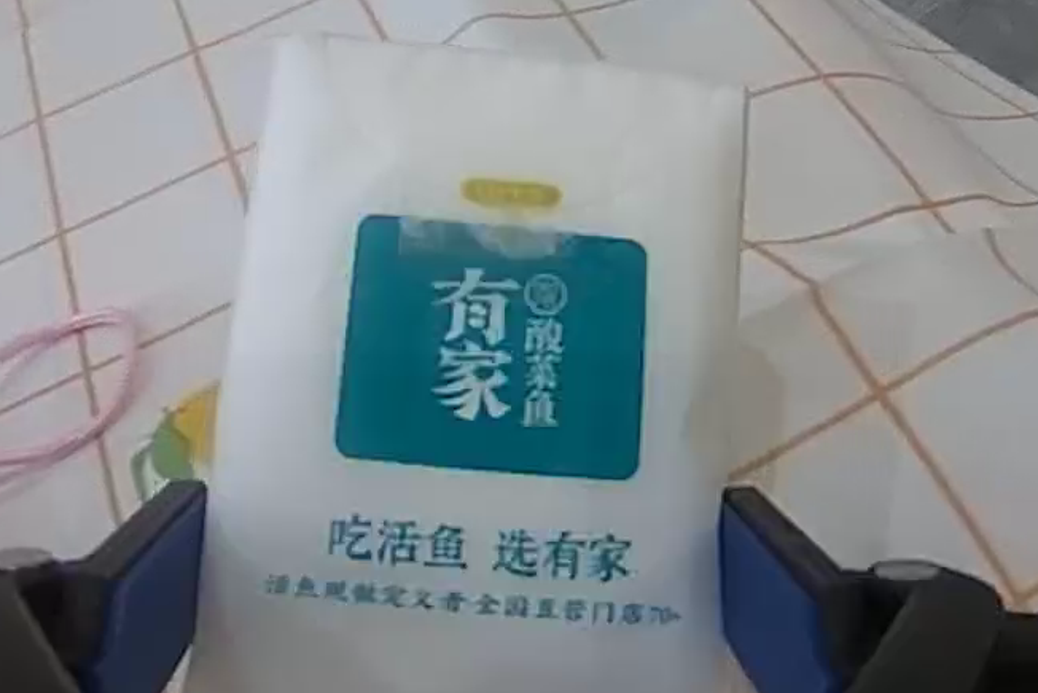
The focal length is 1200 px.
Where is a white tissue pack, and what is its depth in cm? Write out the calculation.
Pixel: (481, 321)
Opposite edges: (220, 390), (724, 433)
Size in pixels = √((724 − 220)² + (433 − 390)²) = 506 px
Physical size ≈ 6.0 cm
Distance = focal length × physical size ÷ size in pixels = 1200 × 6.0 ÷ 506 = 14.2 cm
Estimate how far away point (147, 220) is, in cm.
29.0
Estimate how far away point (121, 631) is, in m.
0.104
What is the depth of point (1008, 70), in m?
0.828
